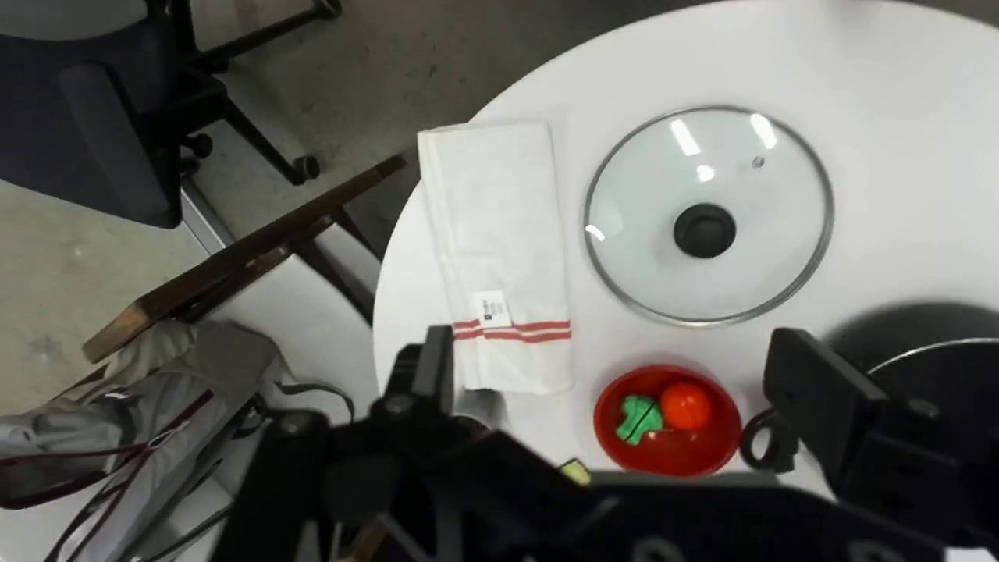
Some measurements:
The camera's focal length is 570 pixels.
The physical width of the towel comes out to 15 cm.
In the real world, the longest dimension of the towel is about 33 cm.
The range from the camera to the tag seen at <487, 299> is 71 cm.
